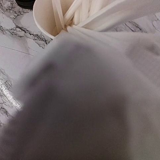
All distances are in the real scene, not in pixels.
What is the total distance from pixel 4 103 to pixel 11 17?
18.8 cm

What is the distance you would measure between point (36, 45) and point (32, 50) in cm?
1.3

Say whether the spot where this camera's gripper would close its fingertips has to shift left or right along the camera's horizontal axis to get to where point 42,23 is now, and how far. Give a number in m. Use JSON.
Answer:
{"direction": "left", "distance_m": 0.044}

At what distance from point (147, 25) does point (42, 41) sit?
249 millimetres

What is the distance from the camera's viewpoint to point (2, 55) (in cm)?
20.1

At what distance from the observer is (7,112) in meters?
0.20

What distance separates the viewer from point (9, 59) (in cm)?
20.3

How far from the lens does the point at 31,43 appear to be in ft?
0.68

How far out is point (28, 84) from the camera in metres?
0.21

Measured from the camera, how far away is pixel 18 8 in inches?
7.88

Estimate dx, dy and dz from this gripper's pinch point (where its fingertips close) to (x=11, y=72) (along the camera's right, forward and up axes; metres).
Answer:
(-0.141, 0.111, 0.067)

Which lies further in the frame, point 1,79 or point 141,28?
point 141,28

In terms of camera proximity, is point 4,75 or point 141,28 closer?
point 4,75

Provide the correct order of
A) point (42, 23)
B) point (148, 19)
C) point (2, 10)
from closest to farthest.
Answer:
point (42, 23) < point (2, 10) < point (148, 19)

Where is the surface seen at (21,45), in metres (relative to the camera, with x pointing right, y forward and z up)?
(-0.118, 0.205, 0.069)

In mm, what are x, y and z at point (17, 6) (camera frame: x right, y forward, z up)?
(-143, 200, 168)

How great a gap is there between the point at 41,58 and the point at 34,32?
56 millimetres

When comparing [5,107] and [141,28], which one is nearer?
[5,107]

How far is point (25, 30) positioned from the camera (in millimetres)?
204

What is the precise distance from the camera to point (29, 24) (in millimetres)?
204

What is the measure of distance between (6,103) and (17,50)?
0.369 ft

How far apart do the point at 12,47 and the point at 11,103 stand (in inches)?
4.48

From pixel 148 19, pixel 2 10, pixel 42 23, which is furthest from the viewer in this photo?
pixel 148 19

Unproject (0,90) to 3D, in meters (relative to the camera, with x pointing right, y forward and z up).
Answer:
(-0.169, 0.203, -0.022)

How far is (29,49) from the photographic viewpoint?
0.21 metres

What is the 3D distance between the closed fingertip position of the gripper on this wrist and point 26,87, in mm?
162
